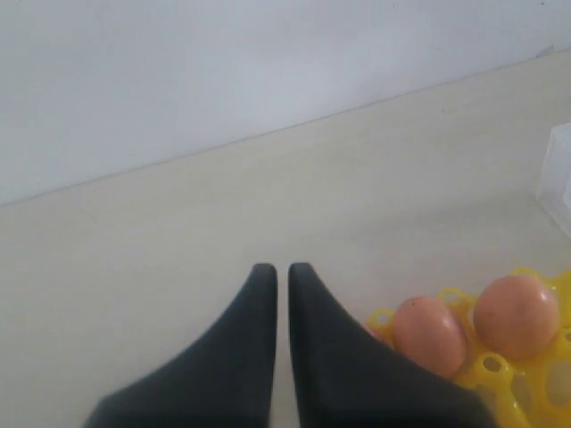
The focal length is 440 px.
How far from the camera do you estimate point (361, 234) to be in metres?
0.40

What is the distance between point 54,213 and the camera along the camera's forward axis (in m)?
0.55

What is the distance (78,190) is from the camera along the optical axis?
0.58 m

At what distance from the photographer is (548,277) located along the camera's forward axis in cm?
32.4

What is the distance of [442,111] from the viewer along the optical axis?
497 mm

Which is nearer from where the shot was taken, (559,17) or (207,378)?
(207,378)

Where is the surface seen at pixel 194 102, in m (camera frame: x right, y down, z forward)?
(-0.106, -0.109, 0.527)

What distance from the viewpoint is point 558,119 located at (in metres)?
0.44

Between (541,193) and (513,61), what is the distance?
8.96 inches

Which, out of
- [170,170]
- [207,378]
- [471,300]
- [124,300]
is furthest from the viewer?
[170,170]

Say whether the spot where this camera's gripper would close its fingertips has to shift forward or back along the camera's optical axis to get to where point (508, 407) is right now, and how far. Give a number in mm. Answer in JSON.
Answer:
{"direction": "forward", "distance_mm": 116}

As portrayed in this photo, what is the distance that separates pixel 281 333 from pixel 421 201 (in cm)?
32.3

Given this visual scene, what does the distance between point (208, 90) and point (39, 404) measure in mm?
350

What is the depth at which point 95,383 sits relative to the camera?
0.36 meters

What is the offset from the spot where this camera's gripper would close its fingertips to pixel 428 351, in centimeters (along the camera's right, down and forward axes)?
(7.9, 5.6, 12.8)

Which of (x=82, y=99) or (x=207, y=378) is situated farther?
(x=82, y=99)

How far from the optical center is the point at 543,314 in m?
0.24

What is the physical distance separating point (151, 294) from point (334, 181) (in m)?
0.21

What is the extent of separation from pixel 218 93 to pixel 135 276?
0.753ft

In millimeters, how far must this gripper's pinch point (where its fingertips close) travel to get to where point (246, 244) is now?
309

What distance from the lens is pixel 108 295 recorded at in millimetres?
426

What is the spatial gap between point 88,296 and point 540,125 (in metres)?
0.48

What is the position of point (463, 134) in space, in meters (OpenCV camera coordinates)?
(0.188, -0.063, 0.461)

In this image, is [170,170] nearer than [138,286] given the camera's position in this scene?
No

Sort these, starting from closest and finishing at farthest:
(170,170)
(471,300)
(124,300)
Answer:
(471,300) → (124,300) → (170,170)

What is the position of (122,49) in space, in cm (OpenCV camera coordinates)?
(-17.3, -15.5, 47.5)

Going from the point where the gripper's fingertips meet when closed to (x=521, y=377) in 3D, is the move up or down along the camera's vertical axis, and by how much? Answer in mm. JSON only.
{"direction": "down", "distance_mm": 71}
